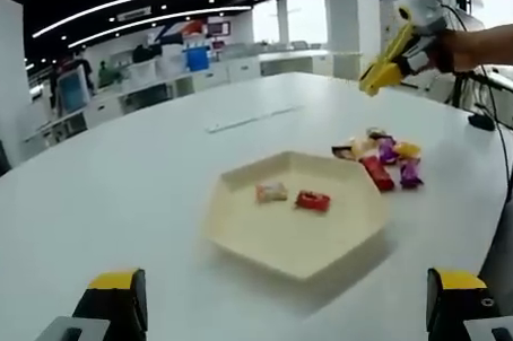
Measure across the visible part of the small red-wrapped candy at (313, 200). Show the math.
Physical size ≈ 4.0 cm
Opposite edges: (297, 197), (329, 204)
Size in pixels = √((329 − 297)² + (204 − 197)²) = 33 px
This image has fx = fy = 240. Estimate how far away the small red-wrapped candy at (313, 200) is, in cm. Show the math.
Depth = focal length × physical size ÷ size in pixels = 240 × 4.0 ÷ 33 = 29.1 cm
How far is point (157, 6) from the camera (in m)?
4.526
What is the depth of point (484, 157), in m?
0.372
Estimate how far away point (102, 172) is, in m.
0.429
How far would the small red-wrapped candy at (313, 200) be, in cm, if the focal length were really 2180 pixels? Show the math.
Depth = focal length × physical size ÷ size in pixels = 2180 × 4.0 ÷ 33 = 264.2 cm
